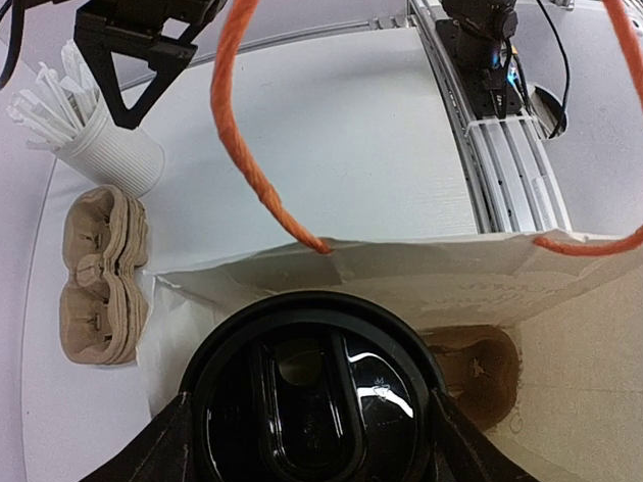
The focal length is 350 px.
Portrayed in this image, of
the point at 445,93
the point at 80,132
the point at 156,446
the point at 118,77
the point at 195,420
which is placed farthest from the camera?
the point at 118,77

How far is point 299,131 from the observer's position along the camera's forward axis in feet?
1.461

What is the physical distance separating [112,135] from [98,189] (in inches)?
2.74

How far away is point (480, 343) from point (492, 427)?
8.1 centimetres

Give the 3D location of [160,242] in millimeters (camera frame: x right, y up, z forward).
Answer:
(-214, -3, 430)

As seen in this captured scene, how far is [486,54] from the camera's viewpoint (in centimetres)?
37.0

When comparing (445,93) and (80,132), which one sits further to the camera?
(445,93)

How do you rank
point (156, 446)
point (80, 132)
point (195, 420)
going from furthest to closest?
point (80, 132)
point (195, 420)
point (156, 446)

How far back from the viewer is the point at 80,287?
34.6 cm

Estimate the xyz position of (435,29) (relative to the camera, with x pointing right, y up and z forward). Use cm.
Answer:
(18.0, 32.9, 45.5)

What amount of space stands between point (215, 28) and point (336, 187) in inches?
15.19

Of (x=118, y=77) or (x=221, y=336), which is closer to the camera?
(x=221, y=336)

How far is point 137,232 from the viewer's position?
1.234 feet

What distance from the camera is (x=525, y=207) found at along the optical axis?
348mm

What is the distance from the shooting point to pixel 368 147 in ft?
1.376

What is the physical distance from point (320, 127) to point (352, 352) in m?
0.392

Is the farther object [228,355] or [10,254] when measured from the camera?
[10,254]

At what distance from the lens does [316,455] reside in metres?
0.082

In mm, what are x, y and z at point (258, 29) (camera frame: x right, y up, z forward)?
(-110, 377, 534)

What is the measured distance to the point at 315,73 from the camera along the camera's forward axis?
0.477 meters

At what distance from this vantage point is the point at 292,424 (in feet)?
0.283

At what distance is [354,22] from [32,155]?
0.669 meters

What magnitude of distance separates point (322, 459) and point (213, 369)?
39 mm
